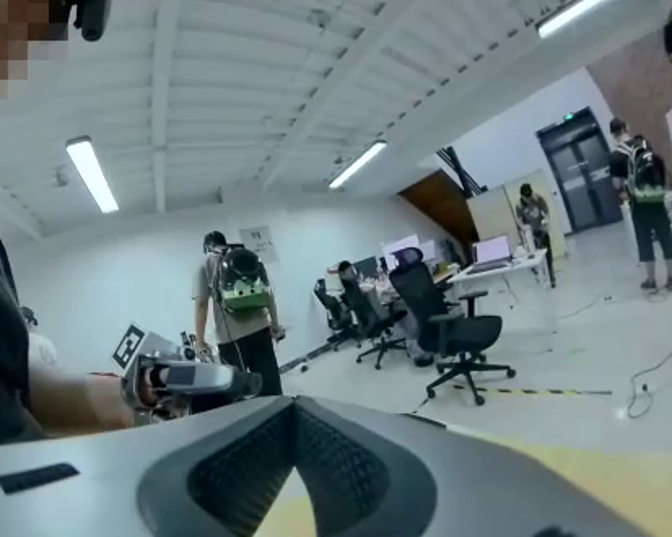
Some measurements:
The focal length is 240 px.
camera to the point at (365, 215) distance pls
[feet] Reply in plain English.
Answer:
About 16.6 ft from the camera.
Can you measure the point at (127, 309) to the point at (365, 215)? [feet] Reply in plain English.
Answer:
I'd say 14.6 ft.
the point at (270, 69) or the point at (445, 166) nearer to camera
Reply in plain English.
Answer:
It looks like the point at (270, 69) is nearer.
Let me know the depth of the point at (127, 309). [feet] Reply in plain English.
Answer:
Roughly 7.8 ft.
Along the viewing direction, how far away is the point at (111, 240)? [feet] Reply in plain English.
Answer:
Approximately 8.0 ft.
What depth would a depth sensor at the camera report for the point at (384, 121)? [feet] Reply in plain English.
Answer:
About 10.7 ft from the camera.
Quick sanity check: the point at (204, 161) more than 20 ft out from the camera?
Answer:
nope
